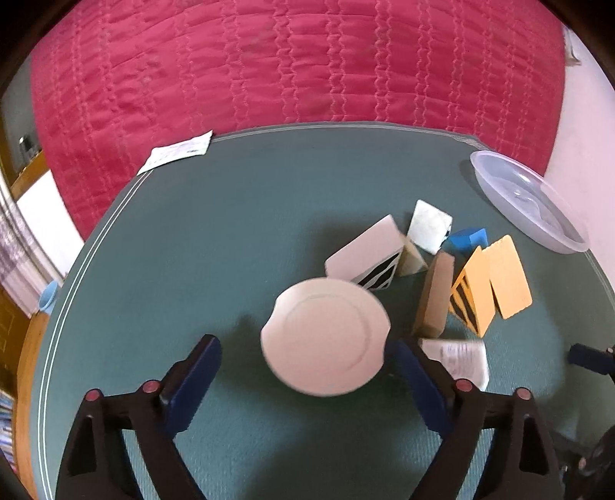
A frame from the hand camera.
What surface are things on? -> They are on a dark grey-green tabletop with pale lines along its edge.
i need the depth for the white striped block at [365, 258]
Give it in cm. Just the number. -> 14.6
So how far away from us is the round white lid-like disc at [327, 339] in this picture, in cm? Just the number. -> 11.6
Please report the distance between the lens and the spot at pixel [499, 183]. Give it in cm. Just the number. -> 26.4
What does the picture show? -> A dark gripper reaches toward a round, pale disc beside a cluster of small blocks on a table, with a clear plastic dish at the right and a red quilted cloth behind.
